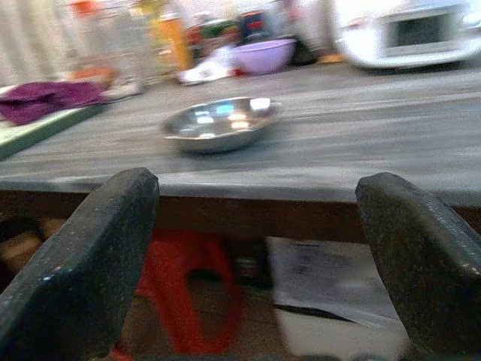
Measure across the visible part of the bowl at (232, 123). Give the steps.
Actual span ~ 13.4 cm
Edges: (164, 136), (275, 116)
Span in the image = sqrt((275 - 164)**2 + (136 - 116)**2) = 113 px
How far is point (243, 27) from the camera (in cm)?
81.5
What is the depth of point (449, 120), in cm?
33.7
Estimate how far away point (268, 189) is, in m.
0.28
